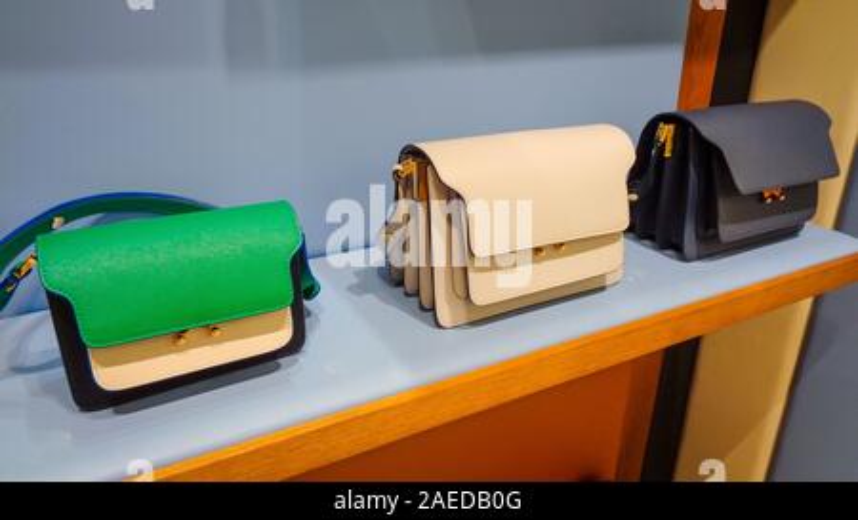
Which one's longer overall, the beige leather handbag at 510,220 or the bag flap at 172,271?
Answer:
the beige leather handbag
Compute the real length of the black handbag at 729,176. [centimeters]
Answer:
22.7 cm
